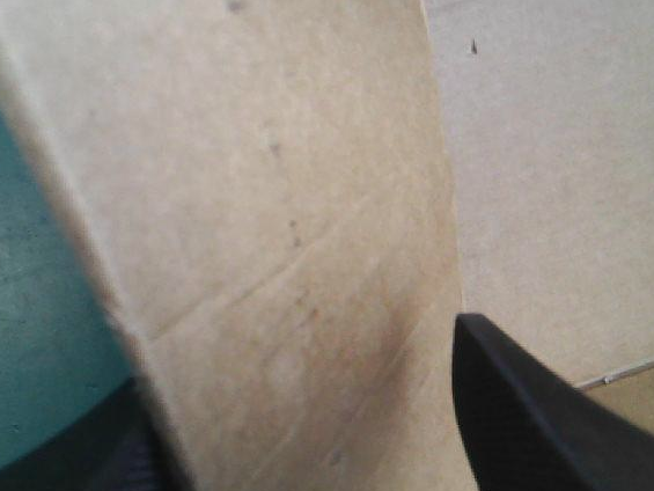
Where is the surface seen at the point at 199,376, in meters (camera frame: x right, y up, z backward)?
(-0.018, -0.019, -0.083)

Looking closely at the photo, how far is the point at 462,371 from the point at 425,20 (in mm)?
120

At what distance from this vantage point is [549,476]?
75 mm

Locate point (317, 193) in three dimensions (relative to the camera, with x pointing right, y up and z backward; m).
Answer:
(-0.002, 0.010, -0.112)

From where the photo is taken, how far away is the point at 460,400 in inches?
4.57

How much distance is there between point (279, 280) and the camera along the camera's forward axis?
99mm

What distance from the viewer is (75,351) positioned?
20.3 centimetres

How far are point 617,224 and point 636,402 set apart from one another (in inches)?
2.84

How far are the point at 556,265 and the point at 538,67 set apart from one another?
0.071 m

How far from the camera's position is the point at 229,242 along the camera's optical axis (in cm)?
8.8

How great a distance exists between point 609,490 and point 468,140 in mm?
148

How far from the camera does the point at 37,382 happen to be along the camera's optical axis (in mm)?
205

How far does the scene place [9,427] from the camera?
208 millimetres

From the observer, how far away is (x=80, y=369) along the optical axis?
20.5 cm

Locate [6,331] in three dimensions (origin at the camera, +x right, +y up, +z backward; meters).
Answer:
(-0.109, -0.029, -0.199)

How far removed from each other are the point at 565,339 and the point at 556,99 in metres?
0.090

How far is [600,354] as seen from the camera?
0.222 m

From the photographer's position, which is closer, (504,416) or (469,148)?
(504,416)
